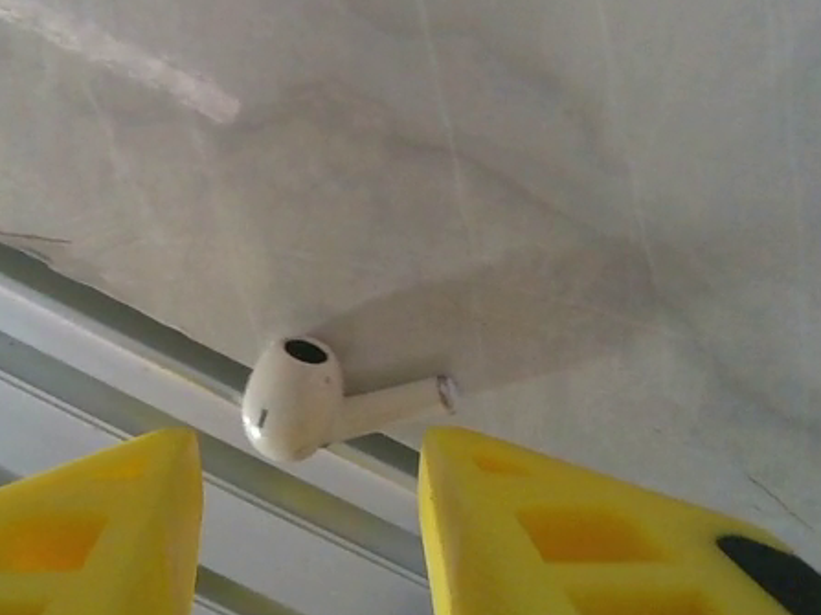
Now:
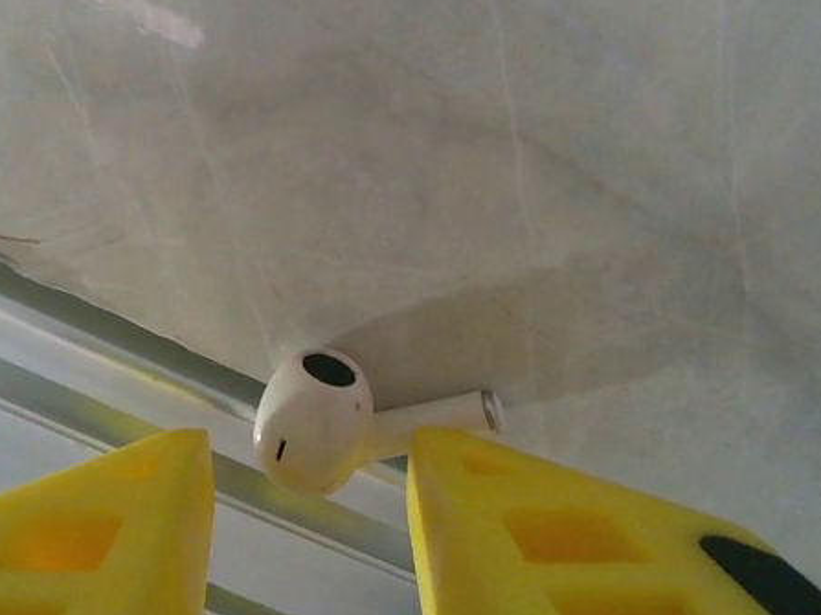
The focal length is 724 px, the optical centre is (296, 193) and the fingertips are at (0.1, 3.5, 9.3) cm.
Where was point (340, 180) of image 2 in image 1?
[314, 189]
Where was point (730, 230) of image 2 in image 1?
[636, 232]
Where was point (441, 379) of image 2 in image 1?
[403, 364]
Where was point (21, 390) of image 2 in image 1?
[42, 373]
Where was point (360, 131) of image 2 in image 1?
[329, 148]
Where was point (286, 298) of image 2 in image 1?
[271, 290]
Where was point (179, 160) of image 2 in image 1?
[185, 172]
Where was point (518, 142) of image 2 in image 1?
[456, 157]
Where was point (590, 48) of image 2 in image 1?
[508, 80]
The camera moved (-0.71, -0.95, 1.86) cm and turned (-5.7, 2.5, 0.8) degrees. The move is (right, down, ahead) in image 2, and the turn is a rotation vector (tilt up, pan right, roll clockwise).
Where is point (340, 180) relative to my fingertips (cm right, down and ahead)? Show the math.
In image 1: (314, 189)
Lens distortion: small
Corrected for the turn = (314, 189) rotated by (5.7, -2.5, -0.8) degrees = (282, 117)
Parallax in y = 117 - 180 = -63 px
Pixels from centre = 117 - 193 = -76 px
Depth = (focal length * move down - pixels from centre * move ahead) / parallax = (724 * (-0.95) - (-76) * 1.86) / (-63) = (-687.8 - (-141.36)) / (-63) = -546.44 / (-63) = 8.7 cm
Right of the camera = (x - centre x) * depth / focal length = (340 - 296) * 8.7 / 724 = 0.5 cm
Down from the camera = (y - centre y) * depth / focal length = (180 - 193) * 8.7 / 724 = -0.2 cm
From the fingertips = (right, down, depth) - fingertips = (0.5, -0.2, 8.7) - (0.1, 3.5, 9.3) = (0.4, -3.7, -0.6) cm
Between the fingers? no
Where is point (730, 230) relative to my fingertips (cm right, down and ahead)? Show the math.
In image 1: (636, 232)
Lens distortion: small
Corrected for the turn = (636, 232) rotated by (5.7, -2.5, -0.8) degrees = (598, 155)
Parallax in x = 598 - 730 = -132 px
Pixels from centre = 598 - 296 = 302 px
Depth = (focal length * move right - pixels from centre * move ahead) / parallax = (724 * (-0.71) - 302 * 1.86) / (-132) = (-514.04 - 561.72) / (-132) = -1075.76 / (-132) = 8.1 cm
Right of the camera = (x - centre x) * depth / focal length = (730 - 296) * 8.1 / 724 = 4.9 cm
Down from the camera = (y - centre y) * depth / focal length = (230 - 193) * 8.1 / 724 = 0.4 cm
From the fingertips = (right, down, depth) - fingertips = (4.9, 0.4, 8.1) - (0.1, 3.5, 9.3) = (4.8, -3.1, -1.2) cm
Between the fingers? no
